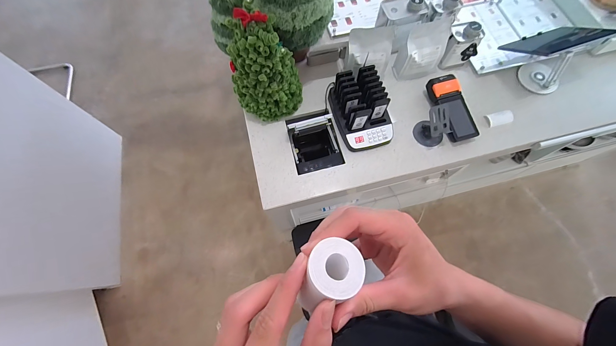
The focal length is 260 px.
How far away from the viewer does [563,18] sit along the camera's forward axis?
0.870 m

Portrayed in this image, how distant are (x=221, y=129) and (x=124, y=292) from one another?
996mm

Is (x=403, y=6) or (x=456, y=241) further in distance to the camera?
(x=456, y=241)

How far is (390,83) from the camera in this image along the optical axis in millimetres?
842

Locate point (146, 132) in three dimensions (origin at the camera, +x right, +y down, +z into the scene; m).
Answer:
(-0.976, -0.243, 1.574)

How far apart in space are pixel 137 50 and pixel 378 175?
6.542 ft

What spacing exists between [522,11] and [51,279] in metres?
2.082

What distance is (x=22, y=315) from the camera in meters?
0.970

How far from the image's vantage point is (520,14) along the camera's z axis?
0.883 m

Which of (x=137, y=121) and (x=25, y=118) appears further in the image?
(x=137, y=121)

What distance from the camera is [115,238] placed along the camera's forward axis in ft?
4.655

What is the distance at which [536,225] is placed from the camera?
127.7 centimetres

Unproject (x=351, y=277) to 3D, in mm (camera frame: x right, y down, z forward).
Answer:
(33, 78, 195)

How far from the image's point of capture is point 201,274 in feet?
4.404

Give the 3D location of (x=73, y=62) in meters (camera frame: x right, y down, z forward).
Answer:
(-1.613, -0.759, 1.793)

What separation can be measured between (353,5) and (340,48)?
0.753 ft

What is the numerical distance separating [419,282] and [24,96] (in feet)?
5.178

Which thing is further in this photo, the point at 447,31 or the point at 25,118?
the point at 25,118

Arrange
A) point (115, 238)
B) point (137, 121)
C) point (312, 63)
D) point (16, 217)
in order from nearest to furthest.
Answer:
point (312, 63) → point (16, 217) → point (115, 238) → point (137, 121)

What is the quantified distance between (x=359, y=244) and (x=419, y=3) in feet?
2.644

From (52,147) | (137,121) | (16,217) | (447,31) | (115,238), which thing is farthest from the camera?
(137,121)

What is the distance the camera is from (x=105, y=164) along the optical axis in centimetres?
142.4

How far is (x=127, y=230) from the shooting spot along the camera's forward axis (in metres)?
1.409
